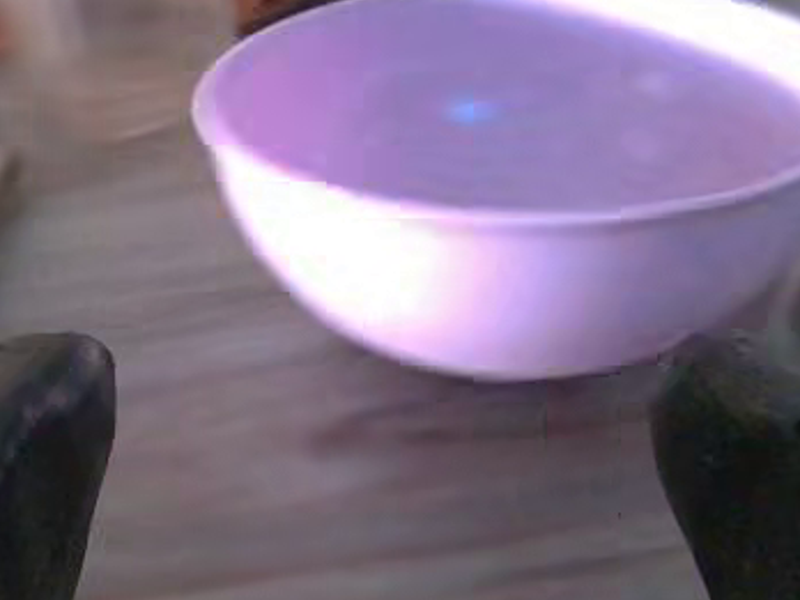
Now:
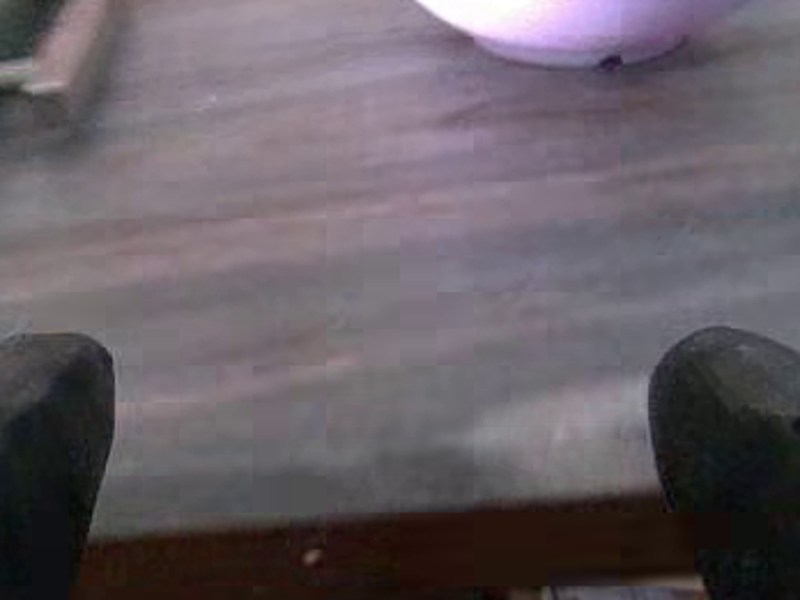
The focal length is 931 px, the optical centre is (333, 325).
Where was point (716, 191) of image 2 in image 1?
out of view
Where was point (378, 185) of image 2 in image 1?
[221, 558]
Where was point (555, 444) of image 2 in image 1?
out of view
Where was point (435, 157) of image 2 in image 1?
[298, 510]
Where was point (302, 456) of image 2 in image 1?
out of view
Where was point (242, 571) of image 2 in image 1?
out of view
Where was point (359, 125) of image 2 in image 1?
[221, 441]
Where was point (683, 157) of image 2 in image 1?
[598, 531]
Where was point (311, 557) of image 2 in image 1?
out of view
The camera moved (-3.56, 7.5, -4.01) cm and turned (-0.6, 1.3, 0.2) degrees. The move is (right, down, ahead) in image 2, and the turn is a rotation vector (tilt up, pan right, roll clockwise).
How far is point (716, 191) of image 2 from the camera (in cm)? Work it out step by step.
Same point in image 1: out of view, so can't triangulate
Depth by eye: about 20.1 cm
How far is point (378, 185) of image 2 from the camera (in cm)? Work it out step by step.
Same point in image 1: (221, 558)
Lens distortion: small
Corrected for the turn = (221, 558) rotated by (0.6, -1.3, -0.2) degrees = (201, 549)
Parallax in y = 549 - 185 = 364 px
Pixels from centre = 549 - 325 = 224 px
Depth = (focal length * move down - pixels from centre * move ahead) / parallax = (931 * 7.5 - 224 * (-4.01)) / 364 = (6982.5 - (-898.24)) / 364 = 7880.74 / 364 = 21.7 cm
